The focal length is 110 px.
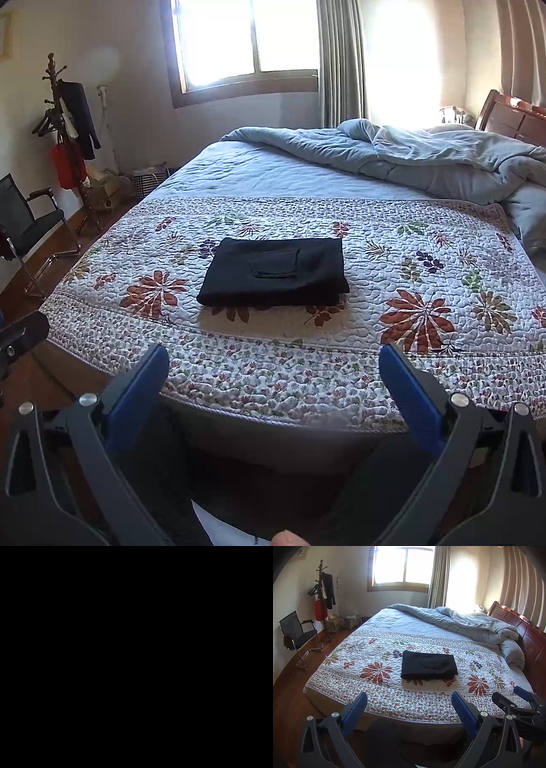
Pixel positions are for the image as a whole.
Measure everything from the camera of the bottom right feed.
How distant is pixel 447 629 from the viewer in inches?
47.09

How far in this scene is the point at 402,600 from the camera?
80.65 inches

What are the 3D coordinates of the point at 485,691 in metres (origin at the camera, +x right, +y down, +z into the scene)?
(0.473, 0.181, 0.502)

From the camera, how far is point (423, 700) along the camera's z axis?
0.46 meters

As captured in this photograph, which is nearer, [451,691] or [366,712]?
[366,712]

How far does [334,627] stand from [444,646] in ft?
7.93

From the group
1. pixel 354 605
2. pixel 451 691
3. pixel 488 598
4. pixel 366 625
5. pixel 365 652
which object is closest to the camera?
pixel 451 691

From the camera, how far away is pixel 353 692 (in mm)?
447

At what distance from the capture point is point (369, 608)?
7.160 ft

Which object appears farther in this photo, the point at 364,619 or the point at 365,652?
the point at 364,619

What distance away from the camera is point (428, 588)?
1815mm

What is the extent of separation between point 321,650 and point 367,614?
1403mm

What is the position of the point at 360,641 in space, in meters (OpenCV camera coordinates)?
(-0.419, -0.177, 0.813)

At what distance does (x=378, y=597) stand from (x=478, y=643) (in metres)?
2.24

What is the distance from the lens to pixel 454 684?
1.784 ft

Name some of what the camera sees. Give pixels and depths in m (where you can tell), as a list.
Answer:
- black chair [298, 636]
- rumpled grey duvet [469, 622]: 1.040 m
- bed [382, 697]: 0.450 m
- coat stand [321, 596]
- wooden headboard [529, 631]

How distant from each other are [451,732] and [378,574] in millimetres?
2849

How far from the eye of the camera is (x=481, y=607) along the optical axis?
1620 mm
